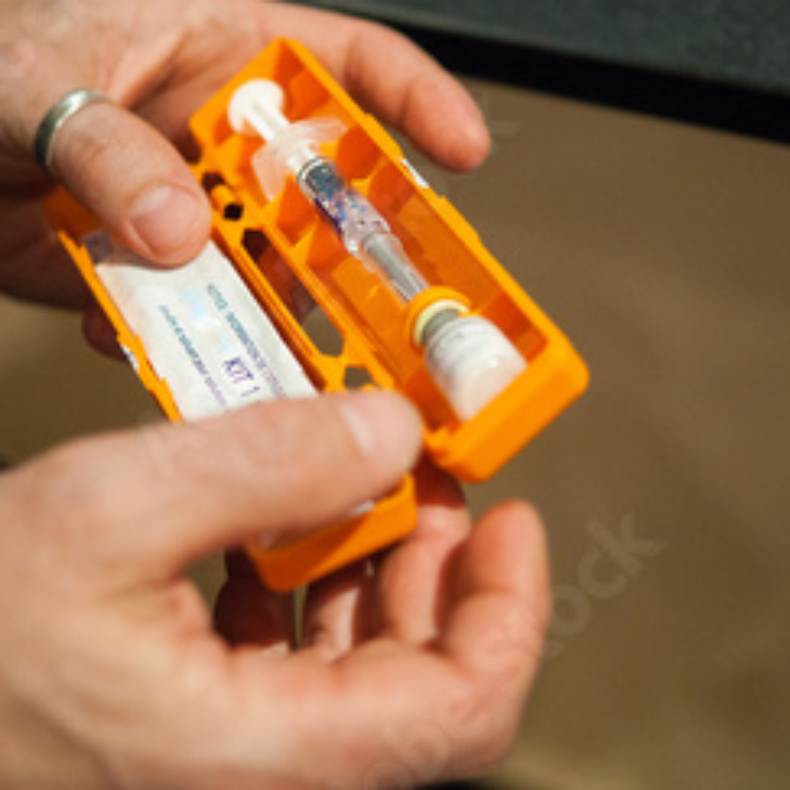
- how far is it the syringe barrel seen at (359, 225) to the orange plastic case seen at (355, 300)
Give it in millimetres. Return JSON.
- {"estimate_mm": 17}
- Estimate depth: the syringe barrel. Give it in millimetres. Return JSON.
- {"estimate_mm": 314}
